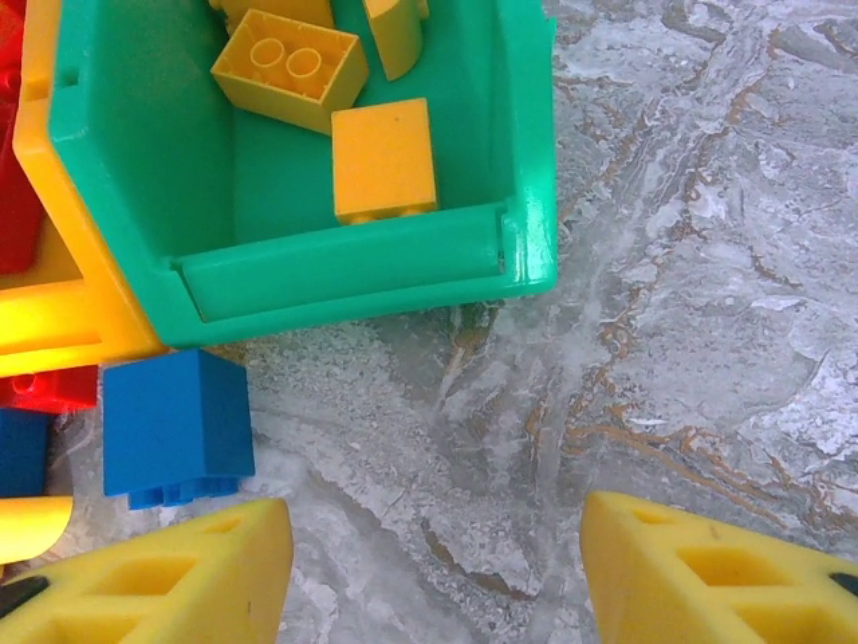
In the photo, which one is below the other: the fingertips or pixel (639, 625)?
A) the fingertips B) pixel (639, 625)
B) pixel (639, 625)

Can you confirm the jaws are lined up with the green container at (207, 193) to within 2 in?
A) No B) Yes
A) No

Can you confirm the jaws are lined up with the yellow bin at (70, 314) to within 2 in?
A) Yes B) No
B) No

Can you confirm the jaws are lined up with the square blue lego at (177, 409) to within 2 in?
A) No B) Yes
A) No

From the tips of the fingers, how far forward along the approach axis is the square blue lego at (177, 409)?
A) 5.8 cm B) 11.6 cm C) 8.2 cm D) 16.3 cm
A) 5.8 cm

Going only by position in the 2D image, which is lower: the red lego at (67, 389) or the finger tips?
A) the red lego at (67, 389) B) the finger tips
B) the finger tips

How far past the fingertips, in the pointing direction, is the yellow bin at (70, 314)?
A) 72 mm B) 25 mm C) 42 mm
A) 72 mm

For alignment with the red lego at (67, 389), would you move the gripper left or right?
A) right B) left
B) left

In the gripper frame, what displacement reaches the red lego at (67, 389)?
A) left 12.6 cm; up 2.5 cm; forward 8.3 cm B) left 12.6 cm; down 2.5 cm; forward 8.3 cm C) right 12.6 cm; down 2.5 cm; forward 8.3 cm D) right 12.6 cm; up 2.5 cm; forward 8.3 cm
B) left 12.6 cm; down 2.5 cm; forward 8.3 cm

